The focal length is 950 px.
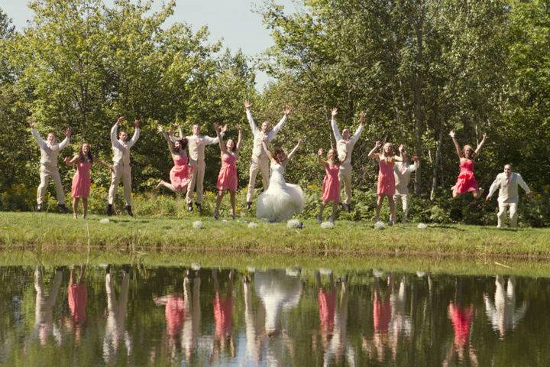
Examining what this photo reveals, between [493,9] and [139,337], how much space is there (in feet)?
74.7

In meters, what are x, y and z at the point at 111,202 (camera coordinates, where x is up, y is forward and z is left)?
(-0.50, 25.31, 4.38)

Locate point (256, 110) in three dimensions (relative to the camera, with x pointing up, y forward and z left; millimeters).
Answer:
(4291, 55750, 1101)

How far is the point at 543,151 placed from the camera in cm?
3525

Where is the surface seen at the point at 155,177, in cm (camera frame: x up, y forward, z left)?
(30, 4419, 557)

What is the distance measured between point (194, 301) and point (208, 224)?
9631mm

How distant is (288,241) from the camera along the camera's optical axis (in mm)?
23125

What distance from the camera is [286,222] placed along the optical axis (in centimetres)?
2519

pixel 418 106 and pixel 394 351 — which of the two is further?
pixel 418 106

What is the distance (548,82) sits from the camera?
36781mm

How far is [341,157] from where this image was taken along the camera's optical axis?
25.5 meters

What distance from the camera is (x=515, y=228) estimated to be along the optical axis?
2602cm

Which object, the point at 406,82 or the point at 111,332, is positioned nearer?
the point at 111,332

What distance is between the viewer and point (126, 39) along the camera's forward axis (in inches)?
1826

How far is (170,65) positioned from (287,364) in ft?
129

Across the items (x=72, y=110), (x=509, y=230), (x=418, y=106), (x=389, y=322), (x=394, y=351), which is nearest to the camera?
(x=394, y=351)

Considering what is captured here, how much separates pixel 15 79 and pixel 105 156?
646 inches

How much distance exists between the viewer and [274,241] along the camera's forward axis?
76.1 ft

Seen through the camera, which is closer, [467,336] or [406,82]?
[467,336]

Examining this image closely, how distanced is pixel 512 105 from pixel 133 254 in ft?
51.4

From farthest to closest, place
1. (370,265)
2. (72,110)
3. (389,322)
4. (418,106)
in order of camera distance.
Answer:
(72,110) → (418,106) → (370,265) → (389,322)

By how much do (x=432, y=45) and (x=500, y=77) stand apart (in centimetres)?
248

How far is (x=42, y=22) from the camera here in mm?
46938
